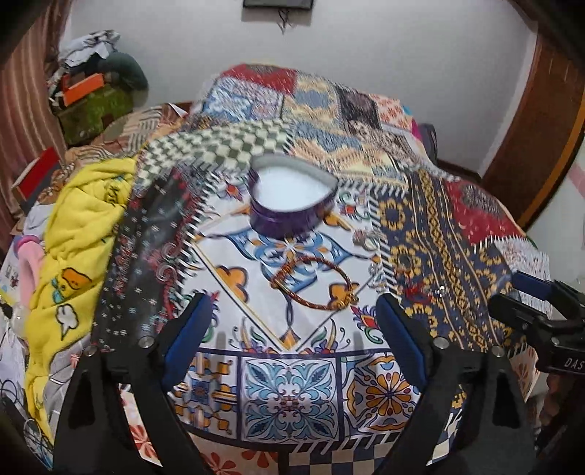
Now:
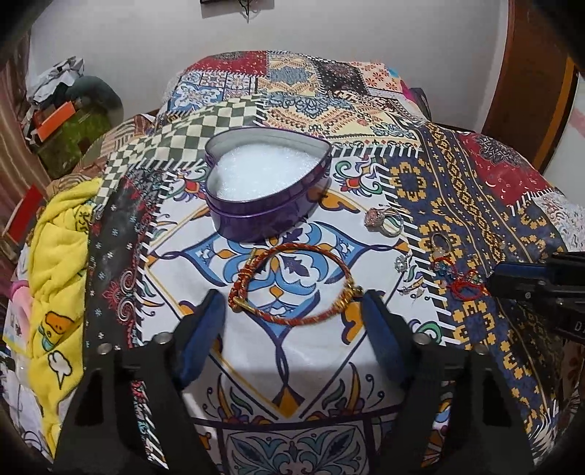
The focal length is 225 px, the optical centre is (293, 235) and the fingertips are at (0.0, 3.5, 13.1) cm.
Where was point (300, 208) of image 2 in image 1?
[310, 221]
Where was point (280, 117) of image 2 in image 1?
[304, 148]
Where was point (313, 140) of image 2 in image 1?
[327, 173]
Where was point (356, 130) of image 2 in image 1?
[360, 169]
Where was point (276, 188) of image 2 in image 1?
[299, 206]
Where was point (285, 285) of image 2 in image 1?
[295, 268]
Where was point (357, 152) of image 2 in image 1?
[357, 186]
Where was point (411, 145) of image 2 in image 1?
[400, 187]
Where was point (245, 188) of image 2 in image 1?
[276, 201]
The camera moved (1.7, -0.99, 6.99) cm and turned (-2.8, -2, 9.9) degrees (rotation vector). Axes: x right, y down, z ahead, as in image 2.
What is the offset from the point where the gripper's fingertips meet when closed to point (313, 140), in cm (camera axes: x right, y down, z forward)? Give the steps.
Match in image 1: (327, 173)
Lens distortion: too large to triangulate
Depth ≈ 17.0 cm
Right of the camera ≈ 1.6 cm
Down from the camera ≈ -7.7 cm
From the fingertips = (right, down, depth) - fingertips = (1.6, -7.7, 17.0) - (0.0, 3.5, 13.1) = (1.6, -11.2, 3.9) cm
Between the fingers? no
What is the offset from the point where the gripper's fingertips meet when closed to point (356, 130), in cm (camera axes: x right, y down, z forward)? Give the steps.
Match in image 1: (360, 169)
Lens distortion: too large to triangulate
Depth ≈ 20.5 cm
Right of the camera ≈ 6.4 cm
Down from the camera ≈ -10.6 cm
From the fingertips = (right, down, depth) - fingertips = (6.4, -10.6, 20.5) - (0.0, 3.5, 13.1) = (6.4, -14.1, 7.4) cm
Between the fingers? no
